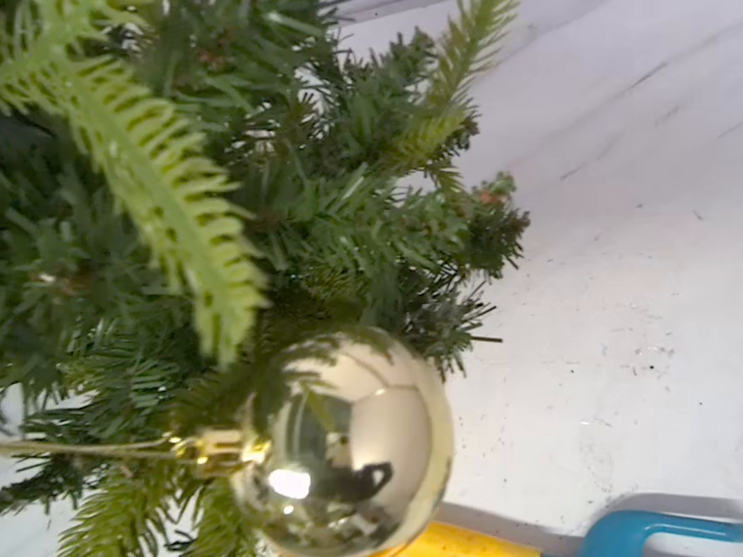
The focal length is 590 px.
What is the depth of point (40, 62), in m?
0.122
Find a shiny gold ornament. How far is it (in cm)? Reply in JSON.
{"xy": [339, 480], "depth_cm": 13.7}
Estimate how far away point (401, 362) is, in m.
0.151
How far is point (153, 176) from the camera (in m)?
0.094
